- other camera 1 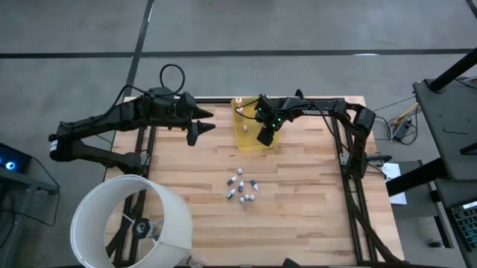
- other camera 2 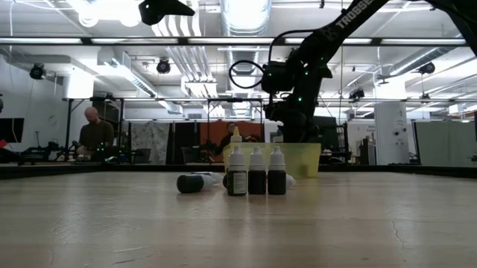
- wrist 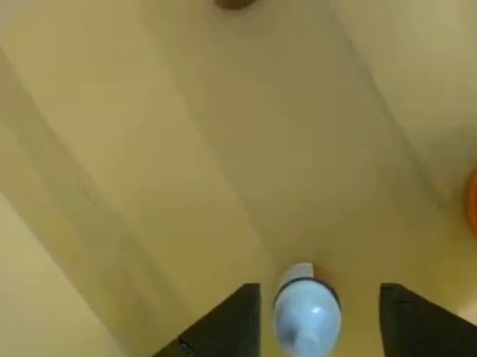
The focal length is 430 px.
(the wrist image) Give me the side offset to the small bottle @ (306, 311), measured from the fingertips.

It's 0.006 m left.

